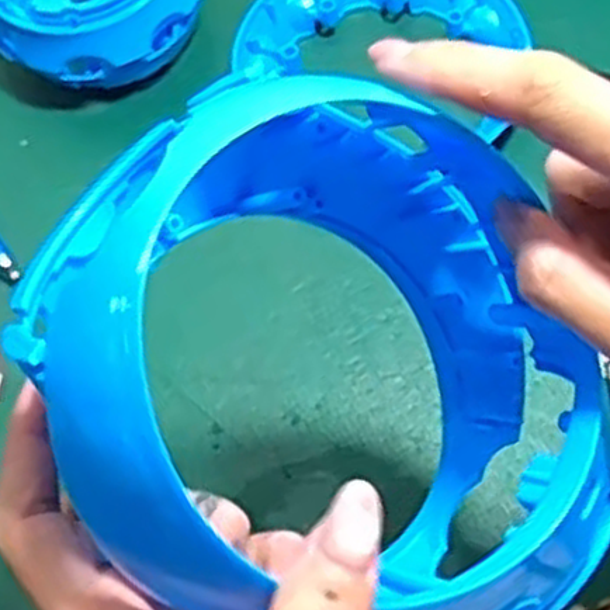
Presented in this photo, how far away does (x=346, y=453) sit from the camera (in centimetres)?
41.5

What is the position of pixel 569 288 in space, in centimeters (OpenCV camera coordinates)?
(5.9, -0.4, 22.6)

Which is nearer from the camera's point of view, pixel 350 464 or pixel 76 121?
pixel 350 464

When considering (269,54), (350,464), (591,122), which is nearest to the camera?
(591,122)

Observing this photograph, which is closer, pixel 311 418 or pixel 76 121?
pixel 311 418

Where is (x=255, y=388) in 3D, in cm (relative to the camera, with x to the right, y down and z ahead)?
(-2.0, 3.4, 43.3)

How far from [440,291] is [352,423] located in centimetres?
11.6

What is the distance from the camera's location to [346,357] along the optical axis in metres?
0.43

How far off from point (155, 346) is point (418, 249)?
0.16 meters

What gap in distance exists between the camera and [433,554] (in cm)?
29.7

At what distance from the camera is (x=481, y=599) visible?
0.803ft

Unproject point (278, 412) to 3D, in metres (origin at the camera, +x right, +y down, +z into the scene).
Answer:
(-0.010, 0.044, 0.428)

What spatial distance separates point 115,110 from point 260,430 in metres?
0.19

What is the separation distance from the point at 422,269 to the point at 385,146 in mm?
52

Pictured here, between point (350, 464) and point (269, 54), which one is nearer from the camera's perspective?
point (350, 464)

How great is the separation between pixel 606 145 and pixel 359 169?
100 millimetres

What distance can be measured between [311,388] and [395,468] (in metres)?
0.05

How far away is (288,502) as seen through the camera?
0.41m

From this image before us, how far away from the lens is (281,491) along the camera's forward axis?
0.41 m

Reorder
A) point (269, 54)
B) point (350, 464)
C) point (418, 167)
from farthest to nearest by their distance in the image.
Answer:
point (269, 54) → point (350, 464) → point (418, 167)

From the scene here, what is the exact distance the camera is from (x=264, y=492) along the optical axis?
411mm

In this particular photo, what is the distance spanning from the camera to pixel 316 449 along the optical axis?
418mm

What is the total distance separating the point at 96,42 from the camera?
1.523 ft
